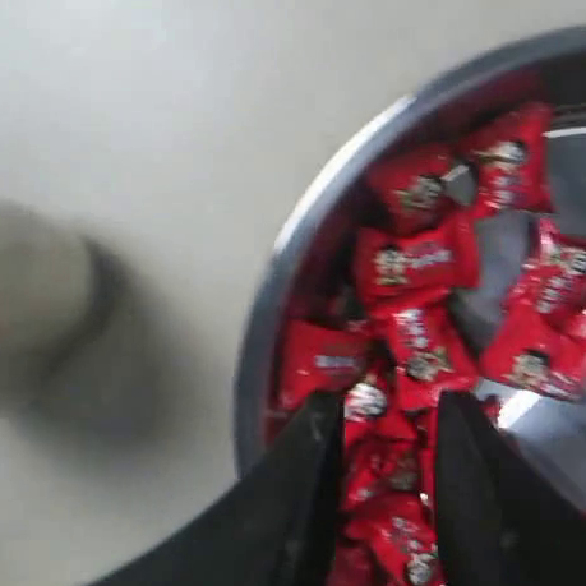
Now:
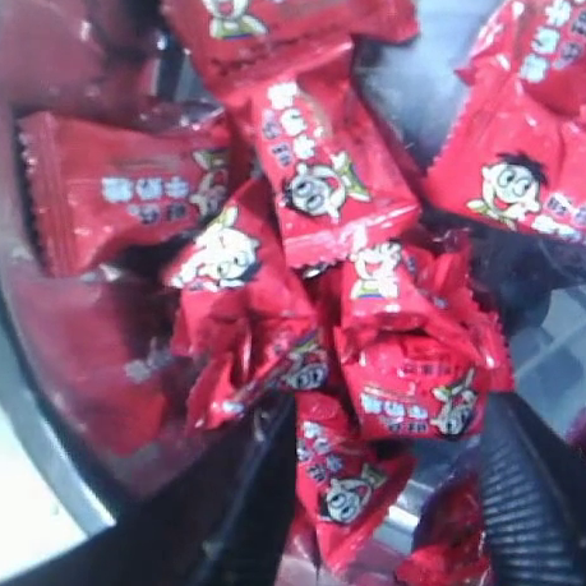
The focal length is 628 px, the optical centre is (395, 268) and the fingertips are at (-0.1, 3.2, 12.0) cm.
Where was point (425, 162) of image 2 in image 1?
[483, 352]
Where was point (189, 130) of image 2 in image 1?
[356, 331]
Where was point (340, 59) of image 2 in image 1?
[440, 297]
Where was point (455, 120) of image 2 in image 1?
[500, 330]
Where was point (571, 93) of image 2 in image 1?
[563, 320]
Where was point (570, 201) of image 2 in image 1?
[563, 376]
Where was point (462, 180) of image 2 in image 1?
[504, 362]
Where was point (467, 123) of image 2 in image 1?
[507, 332]
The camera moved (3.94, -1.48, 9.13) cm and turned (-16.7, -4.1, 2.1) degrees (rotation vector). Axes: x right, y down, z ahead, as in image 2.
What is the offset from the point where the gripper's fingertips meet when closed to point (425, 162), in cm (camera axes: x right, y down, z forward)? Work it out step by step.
Same point in image 1: (483, 352)
Lens distortion: small
Corrected for the turn = (483, 352) rotated by (16.7, 4.1, -2.1) degrees = (530, 163)
Disparity in x = 530 - 425 = 105 px
Pixels from centre = 530 - 395 = 135 px
Depth = (focal length * move right - pixels from centre * move ahead) / disparity = (628 * 3.94 - 135 * 9.13) / 105 = (2474.32 - 1232.55) / 105 = 1241.77 / 105 = 11.8 cm
Right of the camera = (x - centre x) * depth / focal length = (425 - 395) * 11.8 / 628 = 0.6 cm
Down from the camera = (y - centre y) * depth / focal length = (162 - 268) * 11.8 / 628 = -2.0 cm
From the fingertips = (right, down, depth) - fingertips = (0.6, -2.0, 11.8) - (-0.1, 3.2, 12.0) = (0.7, -5.2, -0.2) cm
Would the fingertips close on that exact spot? no
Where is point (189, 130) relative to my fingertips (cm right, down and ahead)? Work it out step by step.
Same point in image 1: (356, 331)
Lens distortion: small
Corrected for the turn = (356, 331) rotated by (16.7, 4.1, -2.1) degrees = (400, 147)
Disparity in x = 400 - 189 = 211 px
Pixels from centre = 400 - 395 = 5 px
Depth = (focal length * move right - pixels from centre * move ahead) / disparity = (628 * 3.94 - 5 * 9.13) / 211 = (2474.32 - 45.65) / 211 = 2428.67 / 211 = 11.5 cm
Right of the camera = (x - centre x) * depth / focal length = (189 - 395) * 11.5 / 628 = -3.8 cm
Down from the camera = (y - centre y) * depth / focal length = (130 - 268) * 11.5 / 628 = -2.5 cm
From the fingertips = (right, down, depth) - fingertips = (-3.8, -2.5, 11.5) - (-0.1, 3.2, 12.0) = (-3.7, -5.7, -0.5) cm
Would the fingertips close on that exact spot? no
